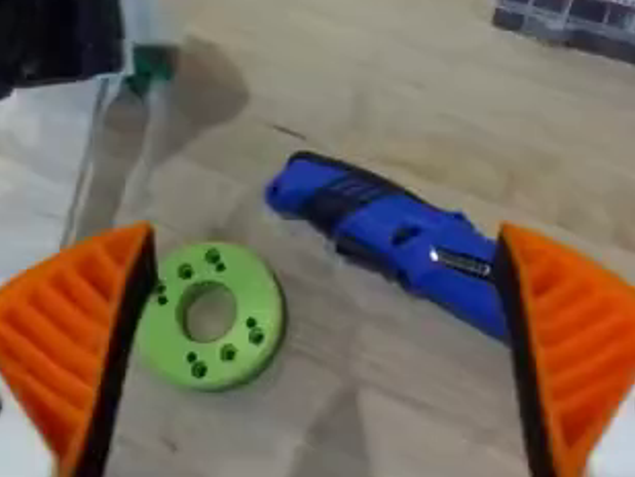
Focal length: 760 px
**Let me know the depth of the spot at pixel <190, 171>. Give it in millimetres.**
around 491mm

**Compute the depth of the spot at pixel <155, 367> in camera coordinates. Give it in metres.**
around 0.439m

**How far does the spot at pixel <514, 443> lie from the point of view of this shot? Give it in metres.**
around 0.419m

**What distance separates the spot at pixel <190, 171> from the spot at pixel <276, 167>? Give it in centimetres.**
around 5.7cm

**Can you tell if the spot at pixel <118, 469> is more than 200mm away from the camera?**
yes

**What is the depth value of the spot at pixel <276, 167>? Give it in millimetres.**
around 485mm

